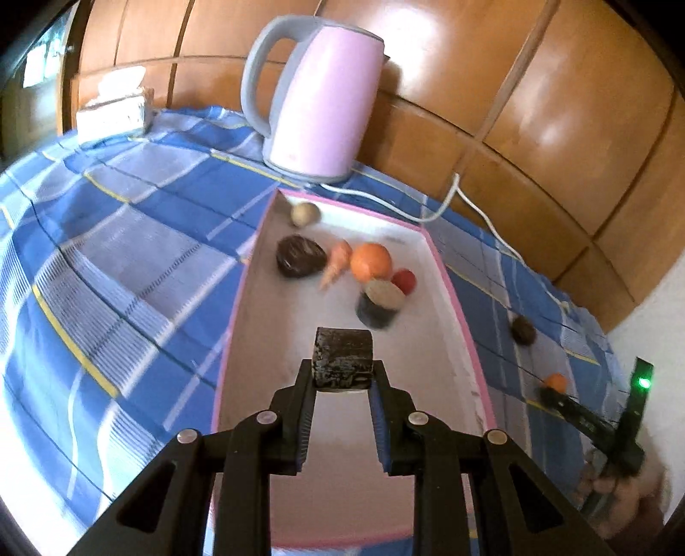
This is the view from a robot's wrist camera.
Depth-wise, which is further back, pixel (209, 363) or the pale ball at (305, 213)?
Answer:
The pale ball at (305, 213), I'd say.
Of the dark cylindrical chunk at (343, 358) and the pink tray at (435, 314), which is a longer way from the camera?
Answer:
The pink tray, it's more distant.
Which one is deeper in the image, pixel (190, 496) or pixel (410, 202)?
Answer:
Pixel (410, 202) is deeper.
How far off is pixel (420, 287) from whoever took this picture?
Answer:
Pixel (420, 287) sits about 27.2 cm away.
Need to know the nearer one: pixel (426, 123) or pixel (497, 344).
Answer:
Pixel (497, 344) is closer to the camera.
